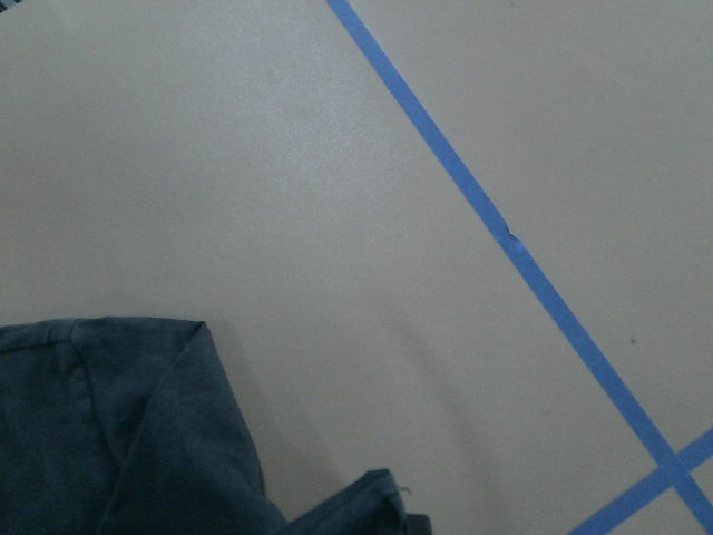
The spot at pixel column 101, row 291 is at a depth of 10.1 inches.
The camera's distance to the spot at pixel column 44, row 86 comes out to 11.1 inches.
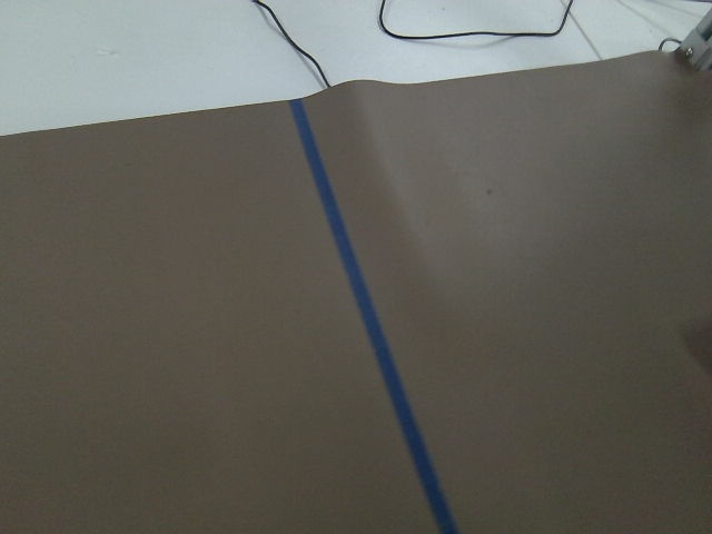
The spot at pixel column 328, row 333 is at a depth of 12.9 inches.
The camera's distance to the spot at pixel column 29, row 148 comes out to 14.3 inches.
